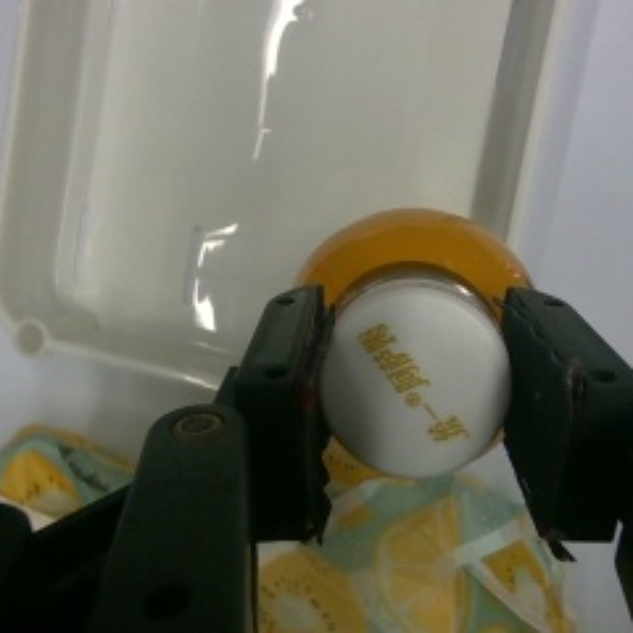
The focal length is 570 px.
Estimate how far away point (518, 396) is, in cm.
9.4
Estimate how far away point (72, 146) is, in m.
0.255
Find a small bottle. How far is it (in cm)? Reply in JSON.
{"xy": [402, 431], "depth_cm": 9.5}
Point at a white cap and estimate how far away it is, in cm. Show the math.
Pixel: (412, 378)
Opposite edges: (414, 278), (414, 476)
Size in the image = 476 - 278 = 198 px
Actual size ≈ 3.3 cm
Distance from the camera = focal length · actual size / size in the image = 570 · 3.3 / 198 = 9.5 cm
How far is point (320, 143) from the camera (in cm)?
24.9
